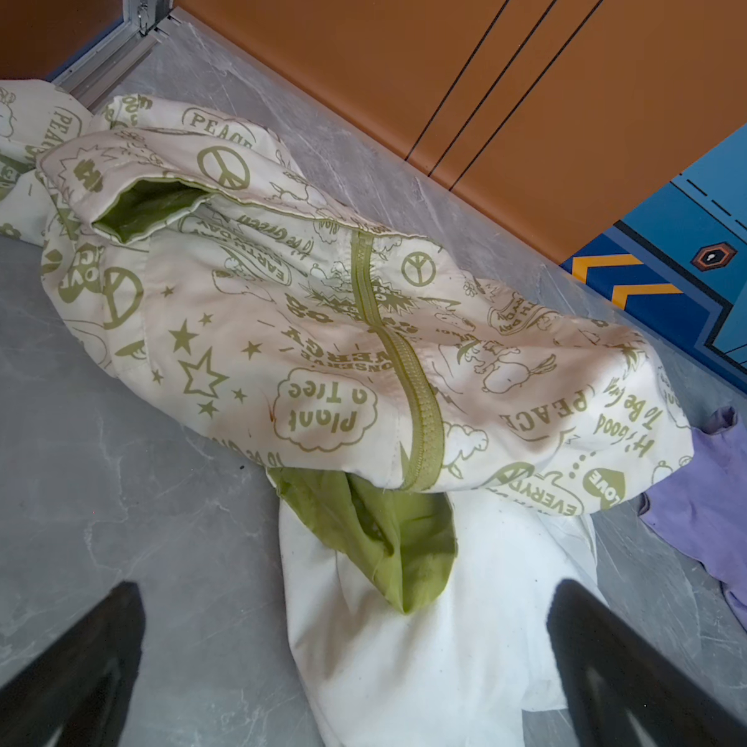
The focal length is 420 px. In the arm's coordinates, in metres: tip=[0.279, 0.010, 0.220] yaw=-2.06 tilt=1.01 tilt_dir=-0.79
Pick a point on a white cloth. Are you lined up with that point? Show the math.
White cloth: pixel (447, 645)
Going straight down, the gripper lands at: (207, 602)
Offset right in the picture: about 0.121 m
Offset up in the picture: about -0.022 m
Picture right, in the arm's axes = (cos(yaw), sin(yaw)) = (cos(-2.06), sin(-2.06)) = (-0.470, -0.883)
Picture up, in the arm's axes = (-sin(yaw), cos(yaw)) = (0.883, -0.470)
Move = offset right * picture right + offset up * picture up = 0.121 * (-0.470, -0.883) + (-0.022) * (0.883, -0.470) = (-0.076, -0.097) m
Target = tip + move = (0.279, 0.010) + (-0.076, -0.097) = (0.203, -0.087) m
Distance to move = sqrt((-0.076)^2 + (-0.097)^2) = 0.123 m
Lined up (within 0.02 m)? 0.123 >= 0.02, so no
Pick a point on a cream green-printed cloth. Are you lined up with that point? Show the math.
Cream green-printed cloth: pixel (285, 323)
Going straight down, the gripper lands at: (207, 602)
Offset right in the picture: about 0.002 m
Offset up in the picture: about 0.119 m
Picture right, in the arm's axes = (cos(yaw), sin(yaw)) = (cos(-2.06), sin(-2.06)) = (-0.470, -0.883)
Picture up, in the arm's axes = (-sin(yaw), cos(yaw)) = (0.883, -0.470)
Move = offset right * picture right + offset up * picture up = 0.002 * (-0.470, -0.883) + 0.119 * (0.883, -0.470) = (0.104, -0.058) m
Target = tip + move = (0.279, 0.010) + (0.104, -0.058) = (0.383, -0.048) m
Distance to move = sqrt(0.104^2 + (-0.058)^2) = 0.119 m
Lined up (within 0.02 m)? 0.119 >= 0.02, so no
